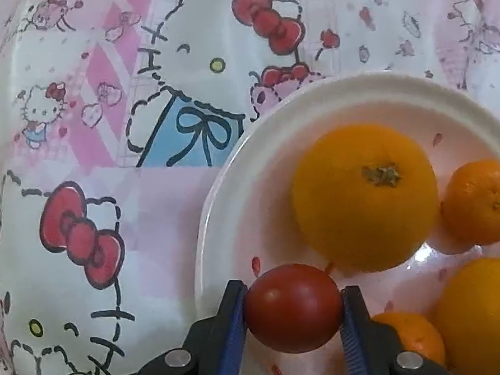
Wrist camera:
Real dimensions only: which is smaller, the red tomato at (294, 306) or the orange at (366, 198)?

the red tomato

Seen from the wrist camera, is moving the mandarin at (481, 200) toward the red tomato at (294, 306) a move to the right or to the left?

left

Could you work out how the mandarin at (481, 200) must move to reach the white plate at (248, 228), in terms of the camera's left/right, up/down and forward/back?

11.1 cm to the left, then 1.2 cm down, then 0.4 cm back

Keeping the orange at (366, 198) where it is, which way must the mandarin be moved to reach it, right or left?

left

Is the red tomato at (294, 306) down or up from the mandarin as it appears in the image?

down

